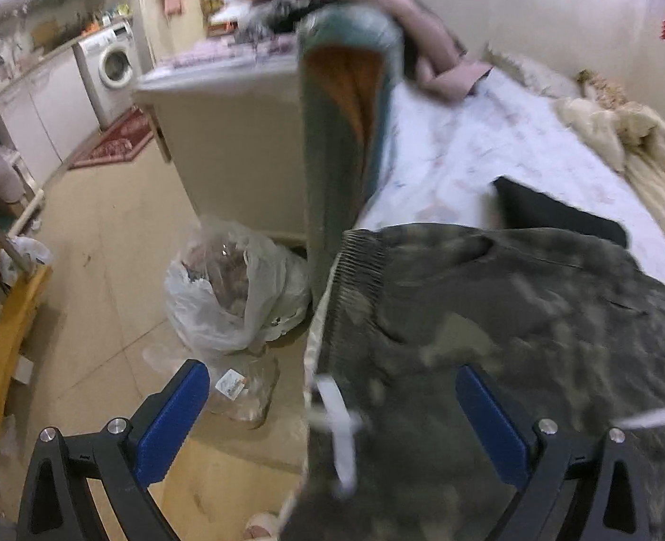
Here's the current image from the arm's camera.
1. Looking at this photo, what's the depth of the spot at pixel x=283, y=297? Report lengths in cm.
65.1 cm
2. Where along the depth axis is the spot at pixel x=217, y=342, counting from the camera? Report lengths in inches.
23.4 in
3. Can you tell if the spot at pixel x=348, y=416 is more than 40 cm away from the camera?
No
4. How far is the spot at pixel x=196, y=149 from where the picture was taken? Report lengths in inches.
20.1 in
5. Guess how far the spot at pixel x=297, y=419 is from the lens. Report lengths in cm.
60.6 cm
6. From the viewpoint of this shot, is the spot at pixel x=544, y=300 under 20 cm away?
No
